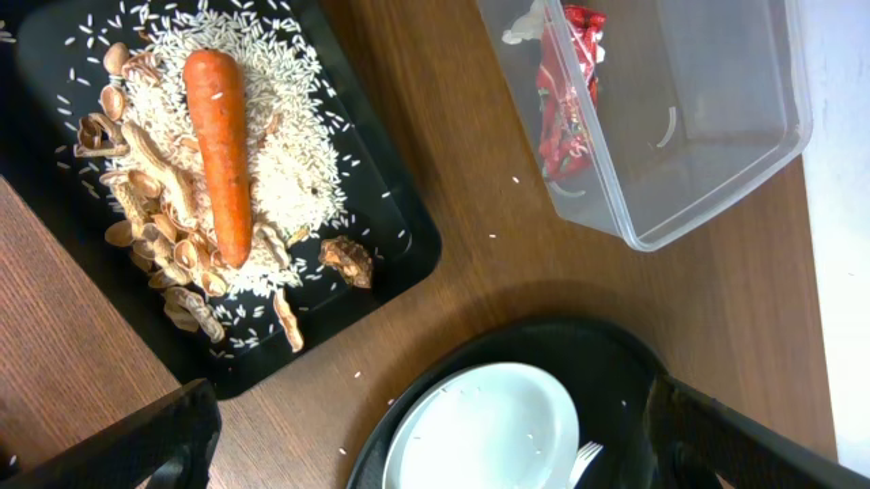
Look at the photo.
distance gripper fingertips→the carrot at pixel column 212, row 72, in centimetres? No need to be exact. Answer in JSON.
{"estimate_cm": 24}
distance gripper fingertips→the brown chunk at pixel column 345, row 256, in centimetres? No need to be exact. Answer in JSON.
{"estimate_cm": 22}
